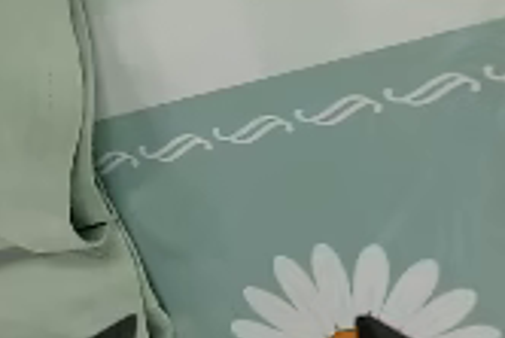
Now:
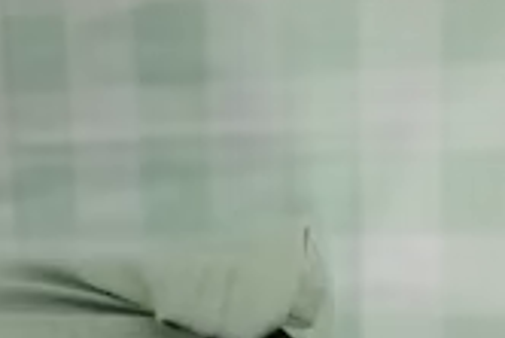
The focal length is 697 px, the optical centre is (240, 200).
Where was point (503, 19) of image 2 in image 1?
out of view
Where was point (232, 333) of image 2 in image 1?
moved
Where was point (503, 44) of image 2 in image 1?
out of view
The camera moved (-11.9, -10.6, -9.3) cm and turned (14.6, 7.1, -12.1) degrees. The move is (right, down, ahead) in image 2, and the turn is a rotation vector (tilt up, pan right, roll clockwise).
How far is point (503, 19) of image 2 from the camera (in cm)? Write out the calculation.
In image 1: out of view, so can't triangulate
Estimated depth ≈ 33.9 cm
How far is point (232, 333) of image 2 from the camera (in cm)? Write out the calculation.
In image 1: it moved, so can't triangulate
Estimated depth ≈ 17.9 cm
